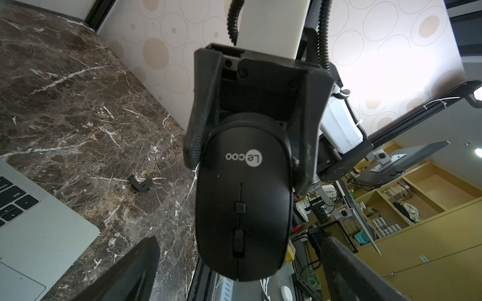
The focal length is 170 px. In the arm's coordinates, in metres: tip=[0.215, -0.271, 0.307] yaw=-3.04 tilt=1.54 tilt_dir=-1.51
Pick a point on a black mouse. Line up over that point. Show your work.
Black mouse: at (243, 208)
Going straight down, the gripper lands at: (239, 245)
Offset right in the picture ≈ -0.012 m, after correcting for the viewing angle (in raw pixels, the point is right of the landing spot)
Offset up in the picture ≈ 0.009 m
Picture right, in the arm's axes = (cos(yaw), sin(yaw)) = (cos(-3.04), sin(-3.04)) = (-0.995, -0.101)
Picture up, in the arm's axes = (-sin(yaw), cos(yaw)) = (0.101, -0.995)
Move = offset right × picture right + offset up × picture up = -0.012 × (-0.995, -0.101) + 0.009 × (0.101, -0.995) = (0.013, -0.008) m
Target = tip + move = (0.215, -0.271) + (0.013, -0.008) = (0.228, -0.279) m
Distance to move = √(0.013² + (-0.008)²) = 0.015 m
Lined up already (within 0.02 m)? 0.015 < 0.02, so yes
